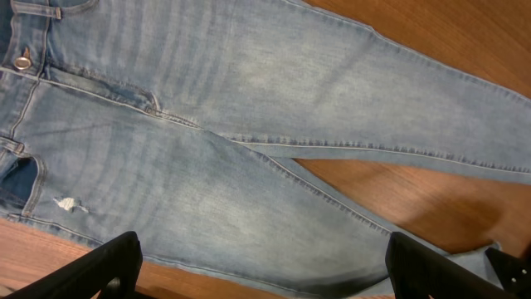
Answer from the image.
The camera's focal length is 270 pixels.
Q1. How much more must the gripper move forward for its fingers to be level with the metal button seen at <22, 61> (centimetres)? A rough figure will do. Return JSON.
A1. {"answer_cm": 28}

